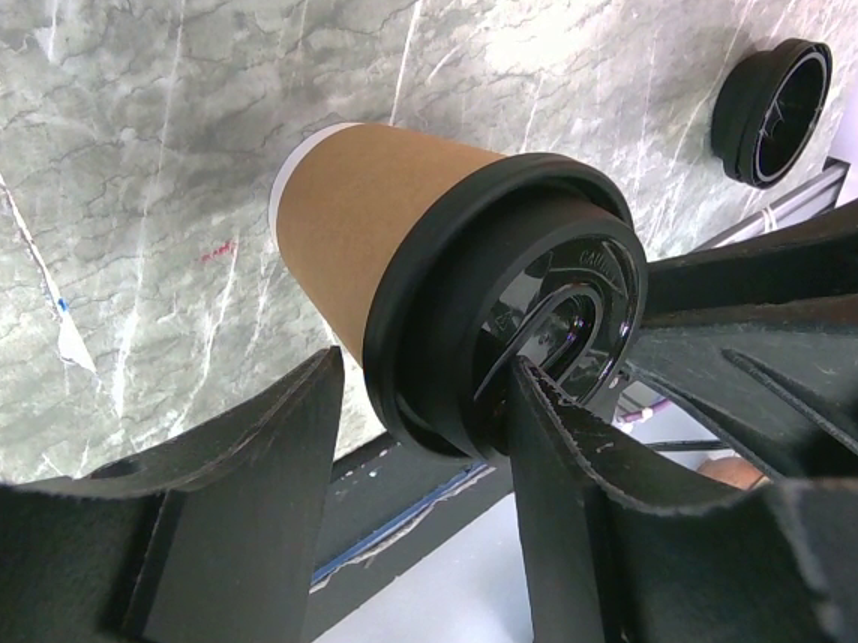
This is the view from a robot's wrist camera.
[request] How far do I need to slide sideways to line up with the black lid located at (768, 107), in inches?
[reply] Maybe 7.5 in to the right.
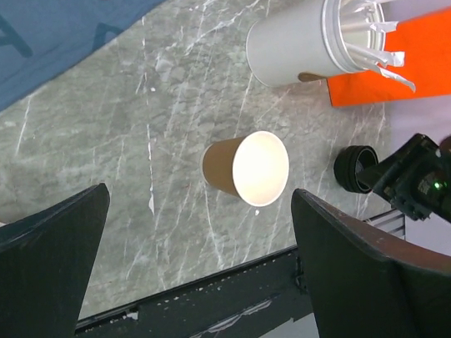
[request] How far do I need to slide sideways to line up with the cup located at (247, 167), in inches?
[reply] Maybe 1.9 in to the right.
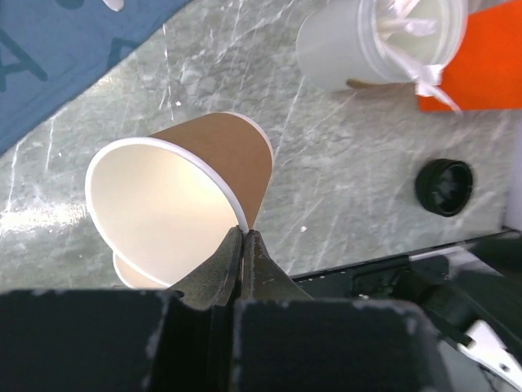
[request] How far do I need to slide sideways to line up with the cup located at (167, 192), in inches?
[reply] Maybe 1.9 in to the left.
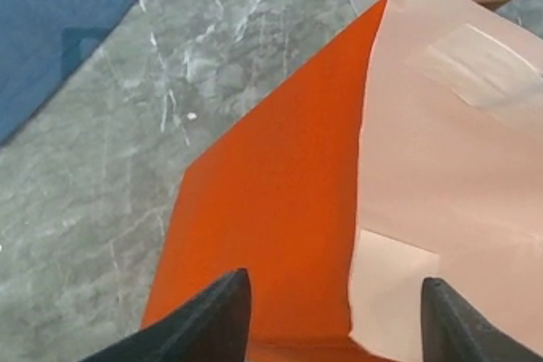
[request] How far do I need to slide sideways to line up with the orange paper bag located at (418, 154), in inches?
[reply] Maybe 0.9 in to the right.
